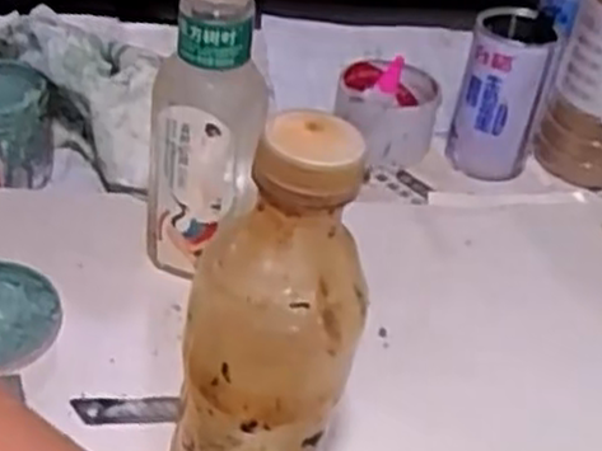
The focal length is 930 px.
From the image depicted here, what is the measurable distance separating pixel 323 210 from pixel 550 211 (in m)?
0.387

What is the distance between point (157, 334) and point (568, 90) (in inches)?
15.26

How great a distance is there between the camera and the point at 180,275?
58.2 cm

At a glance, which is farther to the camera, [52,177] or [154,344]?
[52,177]

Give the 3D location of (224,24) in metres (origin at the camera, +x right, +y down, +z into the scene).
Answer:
(-0.040, -0.105, 0.487)

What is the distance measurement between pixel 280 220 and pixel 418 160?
0.432 m

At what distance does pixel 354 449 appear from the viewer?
0.494 metres

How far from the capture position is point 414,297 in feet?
1.958

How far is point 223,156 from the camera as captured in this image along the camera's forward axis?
0.522m

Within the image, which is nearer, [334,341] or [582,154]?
[334,341]

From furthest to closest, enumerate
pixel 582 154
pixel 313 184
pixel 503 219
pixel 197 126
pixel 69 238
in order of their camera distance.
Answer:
1. pixel 582 154
2. pixel 503 219
3. pixel 69 238
4. pixel 197 126
5. pixel 313 184

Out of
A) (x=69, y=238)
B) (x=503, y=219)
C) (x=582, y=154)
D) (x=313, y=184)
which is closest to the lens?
(x=313, y=184)

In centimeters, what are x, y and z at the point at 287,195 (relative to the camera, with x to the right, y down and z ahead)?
(-0.5, -1.1, 32.9)

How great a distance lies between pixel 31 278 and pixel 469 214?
312mm

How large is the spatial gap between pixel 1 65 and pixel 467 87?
35.3cm

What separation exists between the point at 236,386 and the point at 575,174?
0.475 metres

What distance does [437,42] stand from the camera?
39.30 inches

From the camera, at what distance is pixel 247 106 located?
50.8cm

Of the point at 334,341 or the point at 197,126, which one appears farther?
the point at 197,126

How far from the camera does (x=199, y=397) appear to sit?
37.8cm

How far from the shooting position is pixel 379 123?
29.11 inches

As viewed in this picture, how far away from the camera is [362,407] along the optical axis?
1.671ft

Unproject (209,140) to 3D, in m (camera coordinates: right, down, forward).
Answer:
(-0.051, -0.047, 0.514)
